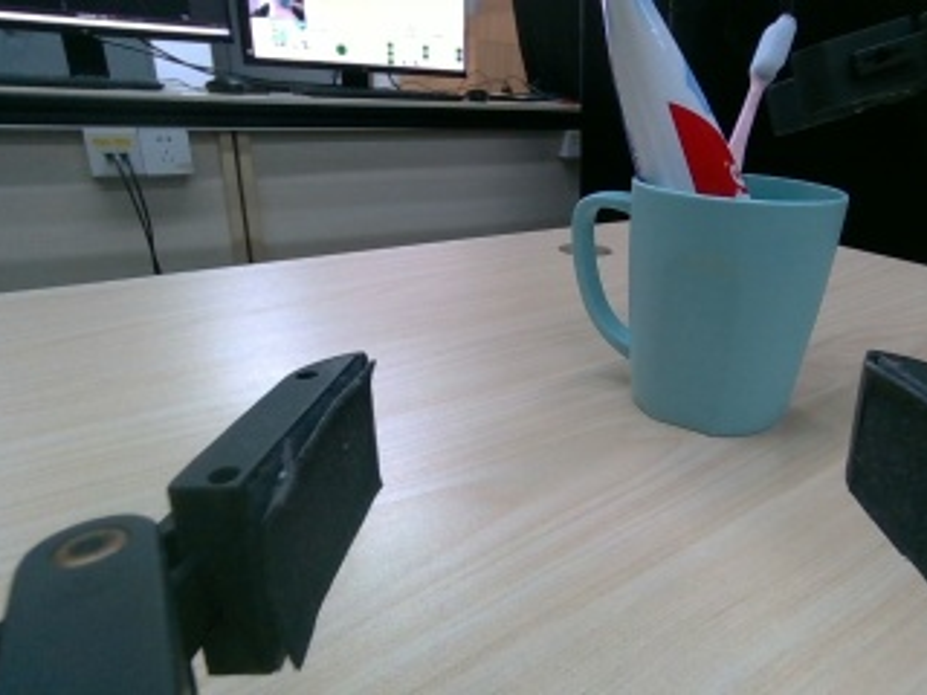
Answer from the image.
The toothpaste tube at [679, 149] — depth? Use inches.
Approx. 10in
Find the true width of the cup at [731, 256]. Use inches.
Approx. 4in
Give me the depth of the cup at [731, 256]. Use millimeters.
Approx. 239mm
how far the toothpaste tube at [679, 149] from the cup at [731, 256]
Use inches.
Approx. 2in
